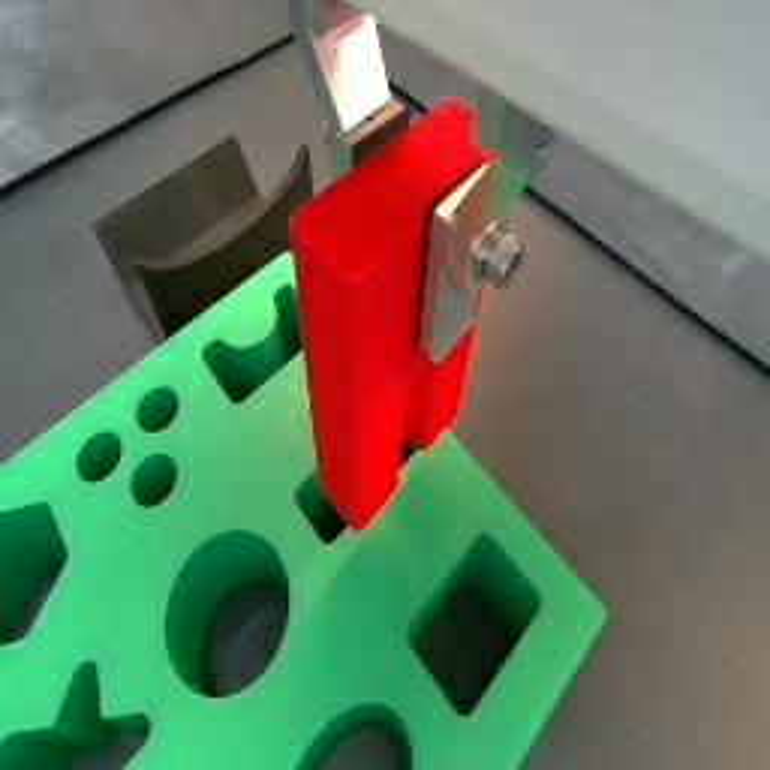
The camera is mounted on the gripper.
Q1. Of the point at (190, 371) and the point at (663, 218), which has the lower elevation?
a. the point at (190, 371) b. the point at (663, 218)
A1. b

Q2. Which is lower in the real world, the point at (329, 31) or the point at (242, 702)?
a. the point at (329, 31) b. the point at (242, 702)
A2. b

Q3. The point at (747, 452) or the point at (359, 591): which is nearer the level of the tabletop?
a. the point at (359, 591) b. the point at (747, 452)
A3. b

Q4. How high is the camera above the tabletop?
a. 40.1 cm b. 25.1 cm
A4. b

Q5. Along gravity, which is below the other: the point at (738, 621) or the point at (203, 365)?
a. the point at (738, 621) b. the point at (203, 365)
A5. a

